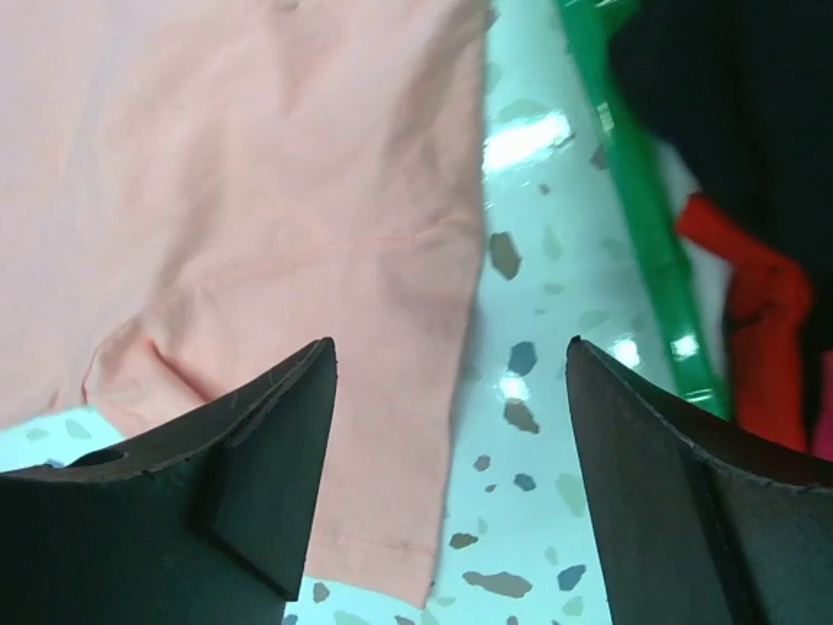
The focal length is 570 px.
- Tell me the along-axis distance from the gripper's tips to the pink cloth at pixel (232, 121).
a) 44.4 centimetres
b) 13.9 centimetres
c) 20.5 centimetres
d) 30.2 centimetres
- b)
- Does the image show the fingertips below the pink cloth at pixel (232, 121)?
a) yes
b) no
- a)
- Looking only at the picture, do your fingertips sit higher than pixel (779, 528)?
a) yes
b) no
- a)
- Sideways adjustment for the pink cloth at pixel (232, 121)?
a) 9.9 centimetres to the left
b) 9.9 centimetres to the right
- a)
